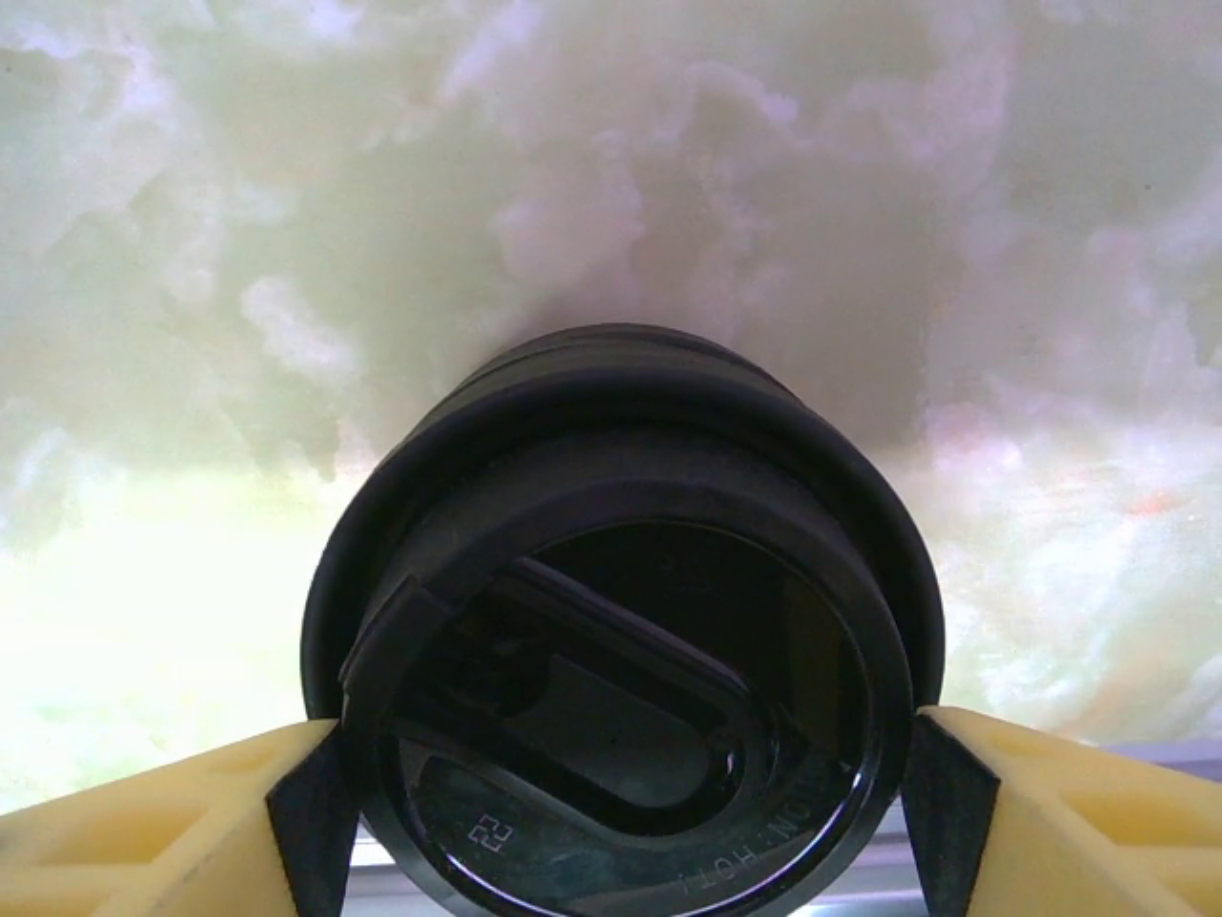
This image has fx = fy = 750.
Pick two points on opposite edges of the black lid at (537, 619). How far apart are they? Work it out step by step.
Real size ≈ 8.4 cm
Endpoints: (309, 614), (940, 628)
Size in pixels = sqrt((940 - 309)^2 + (628 - 614)^2) = 631 px
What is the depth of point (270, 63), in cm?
13.3
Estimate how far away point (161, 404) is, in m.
0.15
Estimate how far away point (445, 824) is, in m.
0.09
